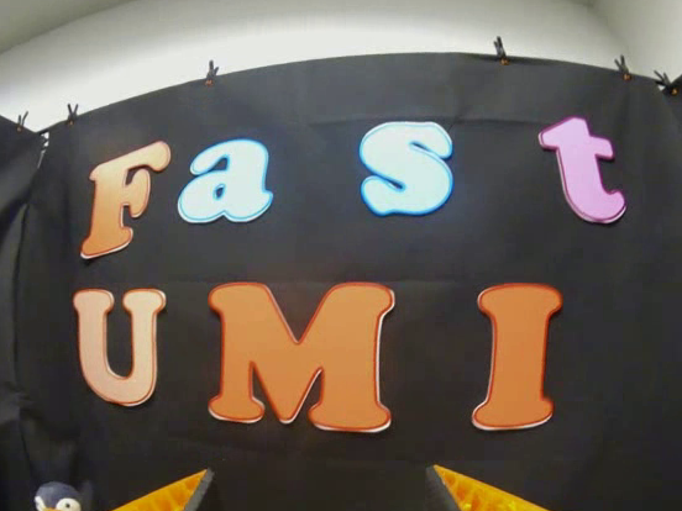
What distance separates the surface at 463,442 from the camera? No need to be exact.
Approximately 603 millimetres
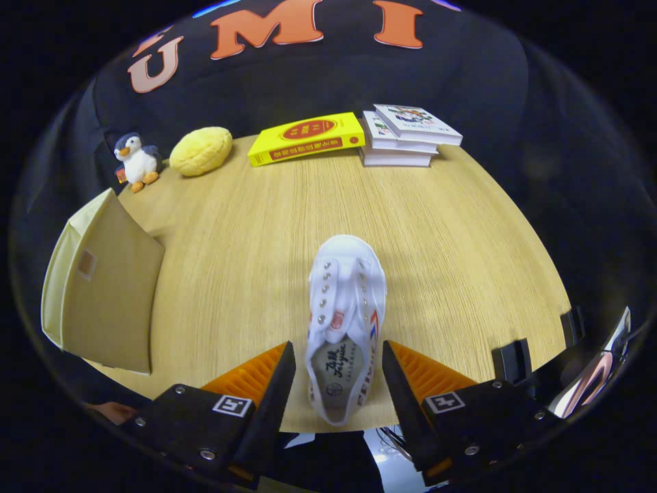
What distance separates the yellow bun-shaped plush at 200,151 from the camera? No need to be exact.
Approximately 419 millimetres
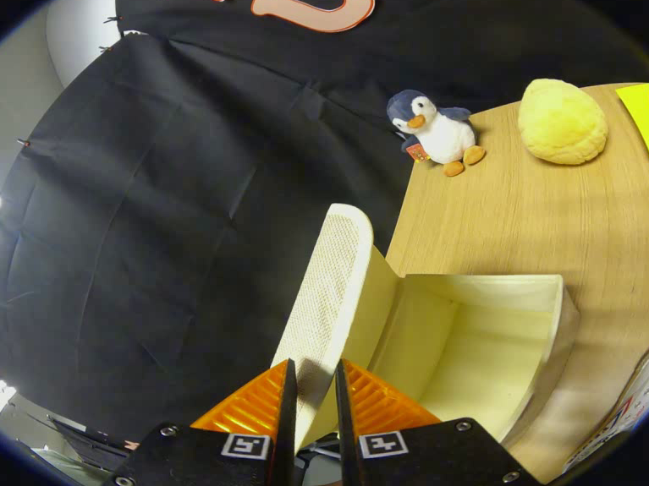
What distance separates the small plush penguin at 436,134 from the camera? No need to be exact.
Approximately 489 millimetres
